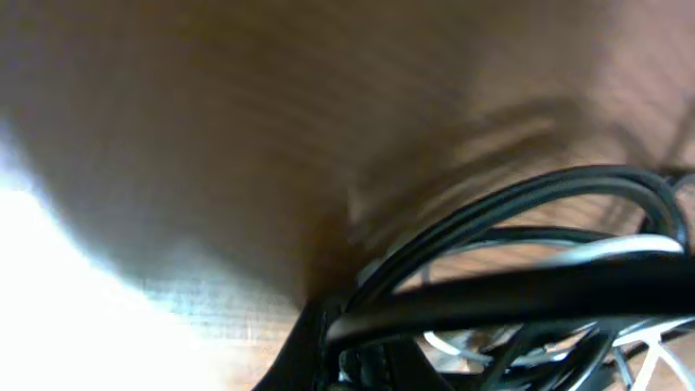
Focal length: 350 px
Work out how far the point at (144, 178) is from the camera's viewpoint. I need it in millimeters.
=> 60 mm
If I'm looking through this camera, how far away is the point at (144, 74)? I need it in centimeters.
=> 5 cm
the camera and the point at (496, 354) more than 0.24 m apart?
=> nope
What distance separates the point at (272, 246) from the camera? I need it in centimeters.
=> 8 cm
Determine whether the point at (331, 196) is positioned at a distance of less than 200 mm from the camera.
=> yep
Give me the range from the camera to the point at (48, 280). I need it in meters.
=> 0.06 m
